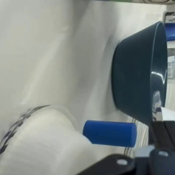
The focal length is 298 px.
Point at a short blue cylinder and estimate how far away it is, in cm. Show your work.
Location: (110, 132)
Endpoints: (83, 131), (136, 135)
Size in the image = √((136 − 83)² + (135 − 131)²) = 53 px
Real size ≈ 6.5 cm
Distance = focal length × real size ÷ size in the image = 298 × 6.5 ÷ 53 = 36.5 cm
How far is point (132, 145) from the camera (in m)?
0.350
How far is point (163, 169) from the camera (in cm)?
11.0
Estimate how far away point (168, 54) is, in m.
0.747
